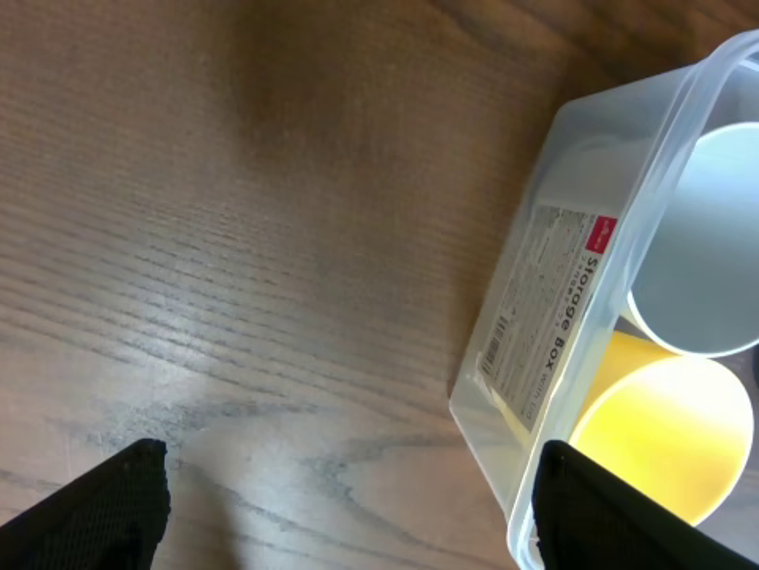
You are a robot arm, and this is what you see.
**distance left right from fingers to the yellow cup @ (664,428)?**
right 12.9 cm

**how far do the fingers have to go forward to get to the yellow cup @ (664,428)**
8.8 cm

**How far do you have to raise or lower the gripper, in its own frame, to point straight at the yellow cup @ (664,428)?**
down 6.9 cm

